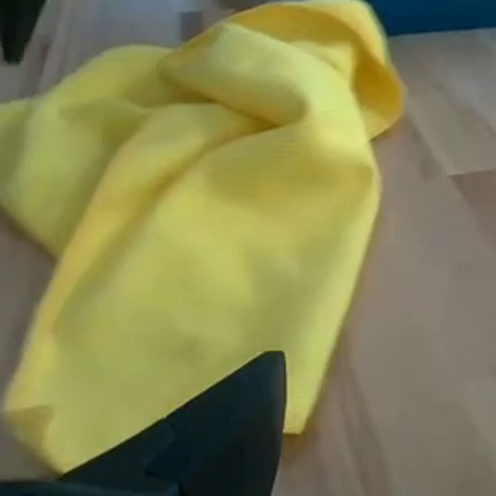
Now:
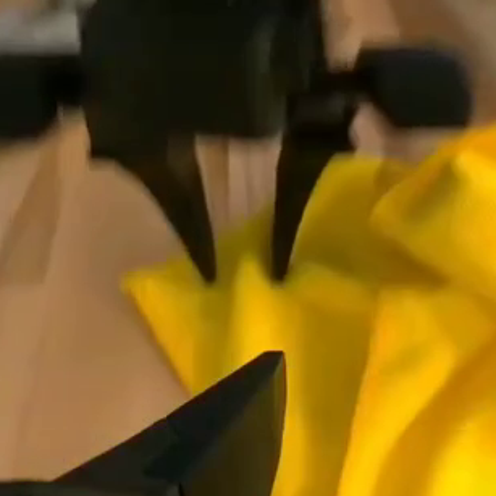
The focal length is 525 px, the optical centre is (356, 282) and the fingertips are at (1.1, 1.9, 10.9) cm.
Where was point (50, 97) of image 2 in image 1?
out of view
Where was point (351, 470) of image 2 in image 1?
[100, 206]
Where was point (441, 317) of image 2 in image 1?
[200, 117]
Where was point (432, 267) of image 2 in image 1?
[201, 92]
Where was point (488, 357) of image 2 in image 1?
[232, 139]
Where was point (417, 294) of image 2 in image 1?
[184, 106]
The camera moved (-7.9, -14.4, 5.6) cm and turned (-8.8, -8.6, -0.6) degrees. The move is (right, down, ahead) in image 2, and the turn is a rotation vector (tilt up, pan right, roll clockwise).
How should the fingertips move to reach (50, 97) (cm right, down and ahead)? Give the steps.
Match in image 1: out of view, so can't triangulate
Estimated depth: about 18.7 cm
Right of the camera = (x - centre x) * depth / focal length = (50 - 356) * 18.7 / 525 = -10.9 cm
Down from the camera = (y - centre y) * depth / focal length = (97 - 282) * 18.7 / 525 = -6.6 cm
Offset = (right, down, depth) - fingertips = (-10.9, -6.6, 18.7) - (1.1, 1.9, 10.9) = (-12.0, -8.5, 7.8) cm
Between the fingers? no
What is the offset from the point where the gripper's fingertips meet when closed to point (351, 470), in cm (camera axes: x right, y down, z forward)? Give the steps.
Match in image 1: (100, 206)
Lens distortion: small
Without the rotation = (100, 206) rotated by (8.8, 8.6, 0.6) degrees = (186, 126)
Parallax in y = 126 - 470 = -344 px
Pixels from centre = 126 - 282 = -156 px
Depth = (focal length * move down - pixels from centre * move ahead) / parallax = (525 * (-14.4) - (-156) * 5.6) / (-344) = (-7560 - (-873.6)) / (-344) = -6686.4 / (-344) = 19.4 cm
Right of the camera = (x - centre x) * depth / focal length = (351 - 356) * 19.4 / 525 = -0.2 cm
Down from the camera = (y - centre y) * depth / focal length = (470 - 282) * 19.4 / 525 = 6.9 cm
Offset = (right, down, depth) - fingertips = (-0.2, 6.9, 19.4) - (1.1, 1.9, 10.9) = (-1.3, 5.0, 8.5) cm
Between the fingers? no
